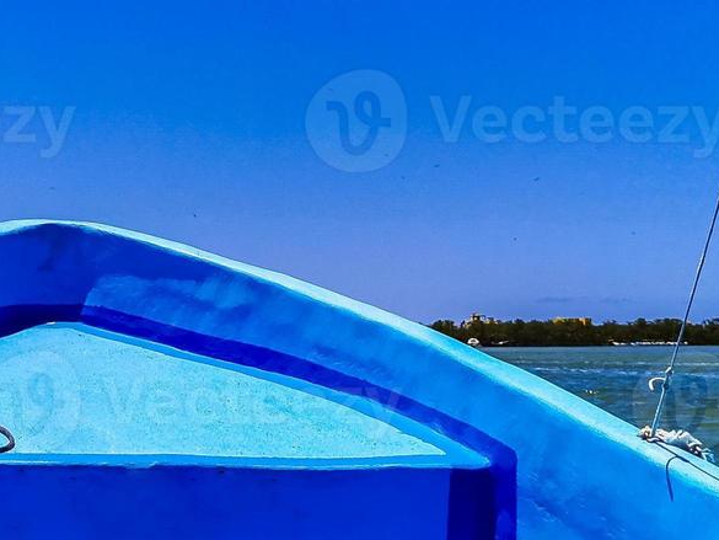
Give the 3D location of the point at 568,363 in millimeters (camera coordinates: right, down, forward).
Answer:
(8556, 3827, 50612)

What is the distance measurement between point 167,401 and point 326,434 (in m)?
0.52

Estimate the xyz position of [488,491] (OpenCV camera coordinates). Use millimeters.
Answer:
(276, 494, 2702)

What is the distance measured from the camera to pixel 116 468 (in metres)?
2.40

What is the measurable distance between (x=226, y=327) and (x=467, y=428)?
1.25 metres

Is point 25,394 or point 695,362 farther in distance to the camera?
point 695,362

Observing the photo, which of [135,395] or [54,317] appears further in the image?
[54,317]

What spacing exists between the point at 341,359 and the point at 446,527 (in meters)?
0.99

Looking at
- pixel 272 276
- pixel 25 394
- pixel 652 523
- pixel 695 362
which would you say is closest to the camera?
pixel 652 523

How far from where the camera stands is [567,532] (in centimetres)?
248

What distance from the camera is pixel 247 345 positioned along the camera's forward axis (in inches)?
150

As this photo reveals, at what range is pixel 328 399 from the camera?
3391 mm

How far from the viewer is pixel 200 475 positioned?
245cm

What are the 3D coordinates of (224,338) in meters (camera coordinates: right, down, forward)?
(-0.47, 0.23, 3.88)

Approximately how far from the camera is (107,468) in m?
2.40

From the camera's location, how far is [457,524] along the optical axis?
264 centimetres

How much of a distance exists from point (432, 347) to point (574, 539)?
82 centimetres

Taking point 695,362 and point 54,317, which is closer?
point 54,317

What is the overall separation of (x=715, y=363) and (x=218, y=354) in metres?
53.9

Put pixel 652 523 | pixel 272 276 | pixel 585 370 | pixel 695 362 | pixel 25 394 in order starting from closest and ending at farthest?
pixel 652 523 → pixel 25 394 → pixel 272 276 → pixel 585 370 → pixel 695 362

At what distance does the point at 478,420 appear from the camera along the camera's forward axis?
2.86 m

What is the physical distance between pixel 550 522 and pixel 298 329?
1.37 m

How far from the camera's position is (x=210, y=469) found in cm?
246
